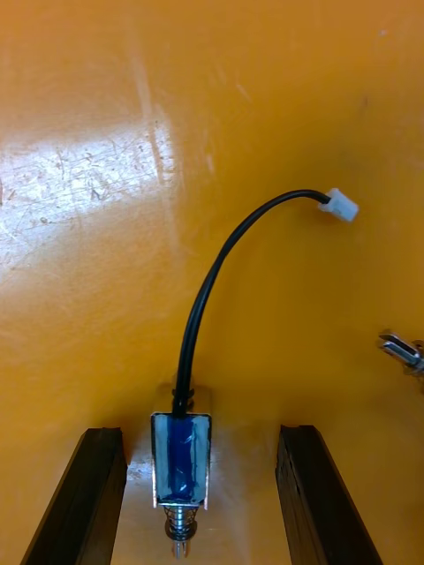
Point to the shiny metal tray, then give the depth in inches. Not visible.
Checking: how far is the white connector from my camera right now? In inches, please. 3.4
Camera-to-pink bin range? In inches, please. No pink bin visible.
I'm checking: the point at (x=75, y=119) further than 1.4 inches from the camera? Yes.
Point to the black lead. (x=207, y=291)
